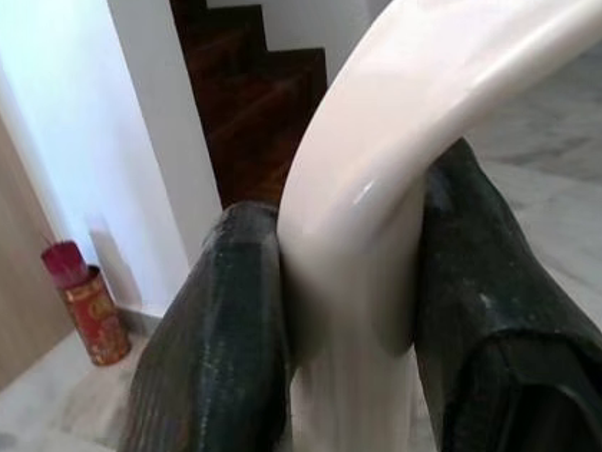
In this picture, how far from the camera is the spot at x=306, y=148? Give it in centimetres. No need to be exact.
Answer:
Around 7 cm.
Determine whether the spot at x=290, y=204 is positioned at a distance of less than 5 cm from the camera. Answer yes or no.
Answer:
no
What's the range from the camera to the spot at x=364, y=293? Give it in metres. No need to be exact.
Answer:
The spot at x=364, y=293 sits about 0.07 m away.
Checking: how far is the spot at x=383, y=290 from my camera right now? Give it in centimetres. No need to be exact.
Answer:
About 7 cm.
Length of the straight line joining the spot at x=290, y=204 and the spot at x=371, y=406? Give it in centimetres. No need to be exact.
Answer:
Somewhere around 4 cm.
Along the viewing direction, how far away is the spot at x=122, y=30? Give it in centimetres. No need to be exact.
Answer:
Around 98 cm.
